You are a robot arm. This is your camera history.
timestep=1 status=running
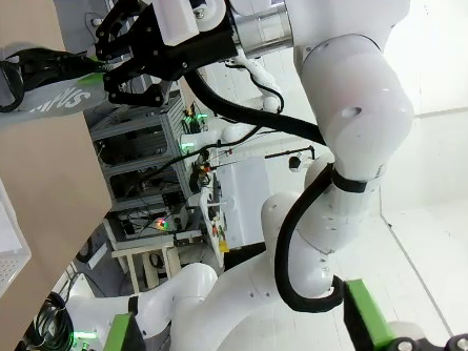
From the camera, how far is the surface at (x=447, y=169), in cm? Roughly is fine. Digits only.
331

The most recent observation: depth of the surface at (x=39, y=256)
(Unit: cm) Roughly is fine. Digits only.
66

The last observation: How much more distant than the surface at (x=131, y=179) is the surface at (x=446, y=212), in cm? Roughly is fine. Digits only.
57

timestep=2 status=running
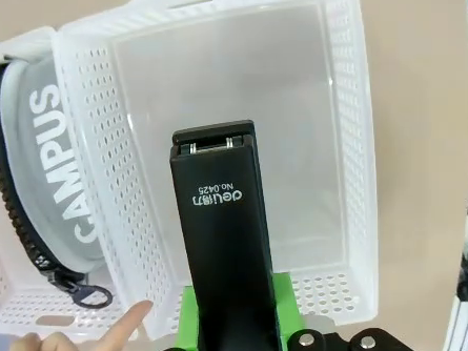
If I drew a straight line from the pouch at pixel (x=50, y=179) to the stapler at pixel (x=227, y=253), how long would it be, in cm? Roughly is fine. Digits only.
24

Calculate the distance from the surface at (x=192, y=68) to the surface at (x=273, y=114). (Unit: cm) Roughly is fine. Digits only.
8

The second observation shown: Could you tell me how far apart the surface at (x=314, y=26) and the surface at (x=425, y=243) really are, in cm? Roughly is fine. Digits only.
26

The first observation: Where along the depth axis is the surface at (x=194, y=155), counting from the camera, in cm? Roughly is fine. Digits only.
242

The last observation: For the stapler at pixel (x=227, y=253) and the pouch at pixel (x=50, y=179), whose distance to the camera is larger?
pouch

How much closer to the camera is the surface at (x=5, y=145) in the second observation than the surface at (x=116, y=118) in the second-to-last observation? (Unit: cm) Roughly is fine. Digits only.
212

